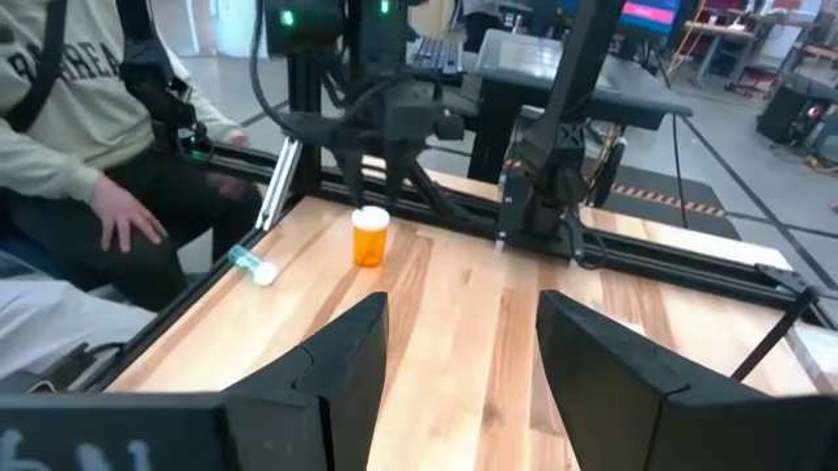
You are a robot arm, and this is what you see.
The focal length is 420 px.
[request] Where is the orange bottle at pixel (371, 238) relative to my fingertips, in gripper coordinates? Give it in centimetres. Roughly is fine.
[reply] It's 8 cm to the left, 13 cm down and 39 cm forward.
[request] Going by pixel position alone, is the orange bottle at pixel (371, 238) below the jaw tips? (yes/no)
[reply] No.
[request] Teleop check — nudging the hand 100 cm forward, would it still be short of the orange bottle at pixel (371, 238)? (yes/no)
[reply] No.
